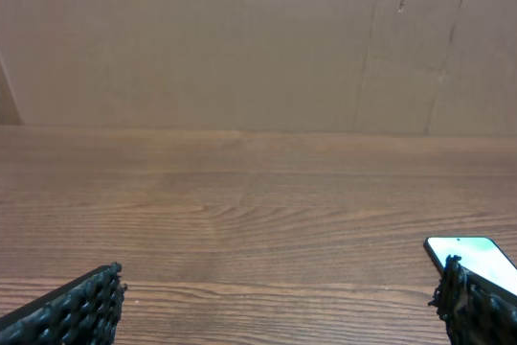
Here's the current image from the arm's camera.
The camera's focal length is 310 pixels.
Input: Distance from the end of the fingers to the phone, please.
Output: About 31.9 cm.
